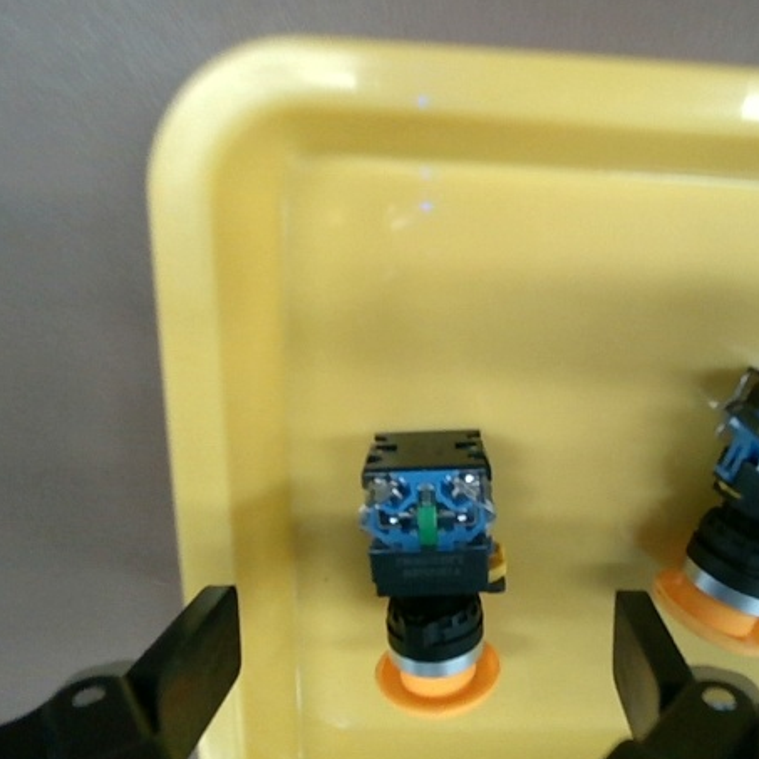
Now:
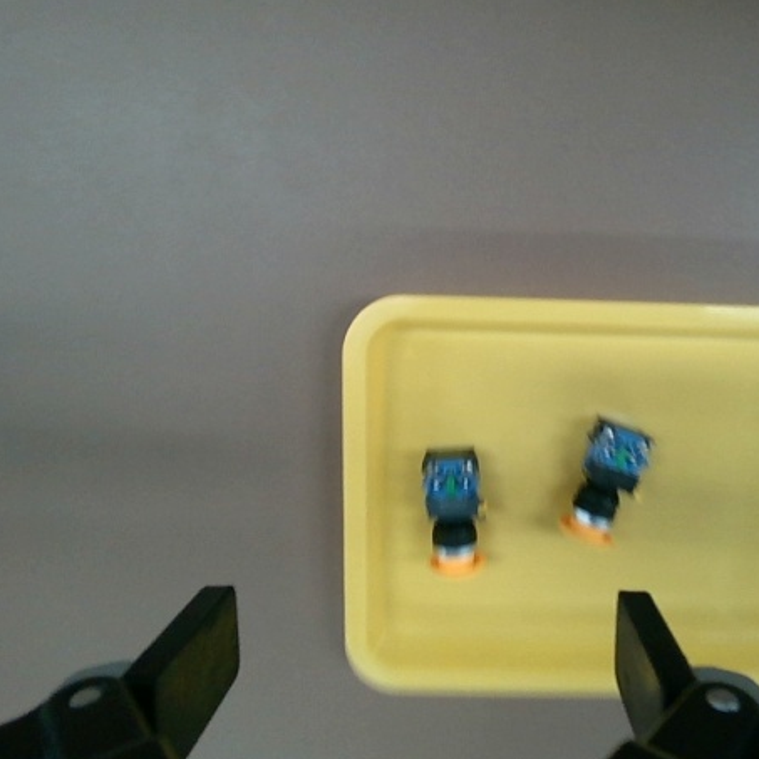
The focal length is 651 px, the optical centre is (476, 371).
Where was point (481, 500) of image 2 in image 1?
[495, 547]
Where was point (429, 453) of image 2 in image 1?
[380, 446]
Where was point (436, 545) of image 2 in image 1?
[395, 645]
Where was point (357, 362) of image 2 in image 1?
[185, 221]
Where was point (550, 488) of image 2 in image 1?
[641, 522]
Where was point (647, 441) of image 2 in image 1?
out of view
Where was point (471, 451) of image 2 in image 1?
[474, 442]
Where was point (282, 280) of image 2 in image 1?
[5, 14]
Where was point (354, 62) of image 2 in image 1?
out of view
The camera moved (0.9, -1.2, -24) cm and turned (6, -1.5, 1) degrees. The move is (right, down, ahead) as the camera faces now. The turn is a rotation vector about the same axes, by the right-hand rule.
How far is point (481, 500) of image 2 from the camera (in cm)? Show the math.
Match in image 1: (495, 547)
Lens distortion: small
Without the rotation = (495, 547) rotated by (-6, 1.5, -1) degrees = (517, 622)
Disparity in y = 622 − 500 = 122 px
Pixels from centre = 622 − 371 = 251 px
Depth = (focal length × move down − pixels from centre × move ahead) / disparity = (651 × (-1.2) − 251 × (-24)) / 122 = (-781.2 − (-6024)) / 122 = 5242.8 / 122 = 43.0 cm
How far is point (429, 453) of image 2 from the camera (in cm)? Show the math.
Match in image 1: (380, 446)
Lens distortion: small
Without the rotation = (380, 446) rotated by (-6, 1.5, -1) degrees = (398, 517)
Disparity in y = 517 − 453 = 64 px
Pixels from centre = 517 − 371 = 146 px
Depth = (focal length × move down − pixels from centre × move ahead) / disparity = (651 × (-1.2) − 146 × (-24)) / 64 = (-781.2 − (-3504)) / 64 = 2722.8 / 64 = 42.5 cm
